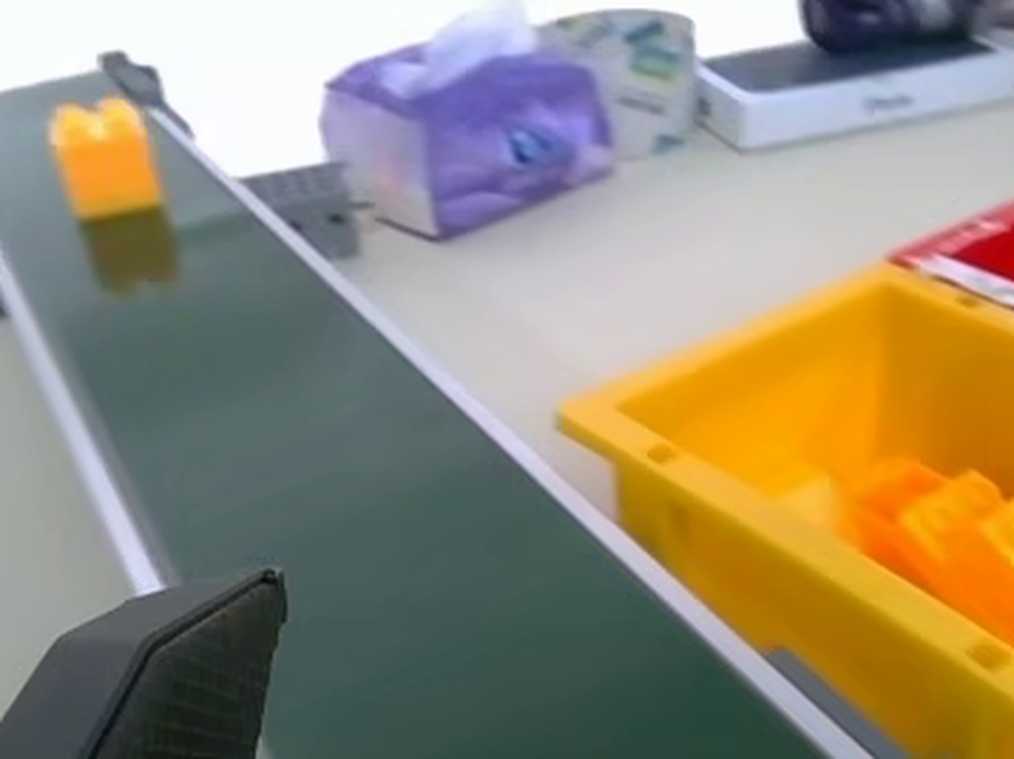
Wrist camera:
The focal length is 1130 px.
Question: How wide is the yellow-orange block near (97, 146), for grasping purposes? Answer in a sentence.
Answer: That'd be about 0.035 m.

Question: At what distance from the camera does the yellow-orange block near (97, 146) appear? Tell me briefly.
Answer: 0.419 m, roughly.

